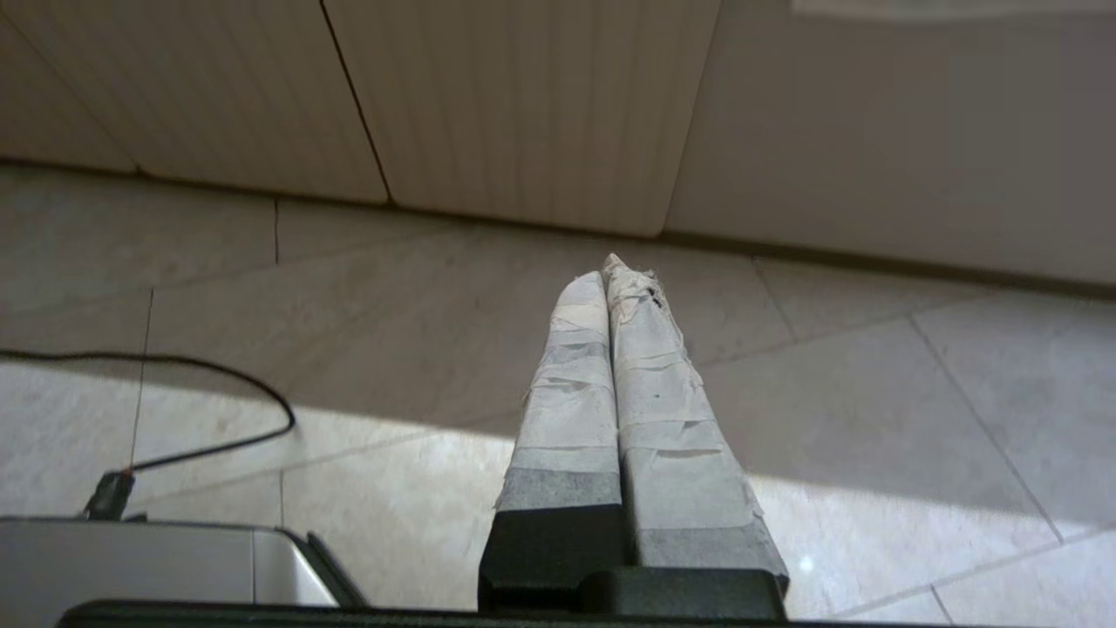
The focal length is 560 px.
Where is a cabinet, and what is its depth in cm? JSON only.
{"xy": [523, 105], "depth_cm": 68.8}
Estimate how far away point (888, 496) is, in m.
0.73
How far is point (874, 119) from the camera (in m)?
0.66
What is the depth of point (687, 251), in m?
0.92
